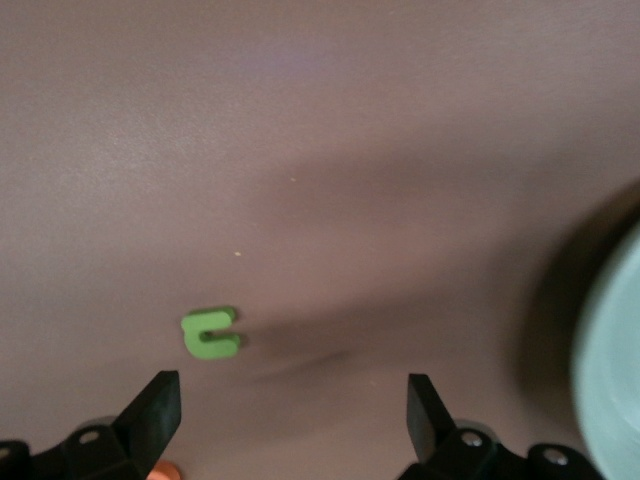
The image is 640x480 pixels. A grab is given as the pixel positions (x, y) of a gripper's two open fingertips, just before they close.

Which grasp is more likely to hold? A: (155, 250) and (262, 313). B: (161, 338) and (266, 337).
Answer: B

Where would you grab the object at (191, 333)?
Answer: [[166, 334], [260, 326]]

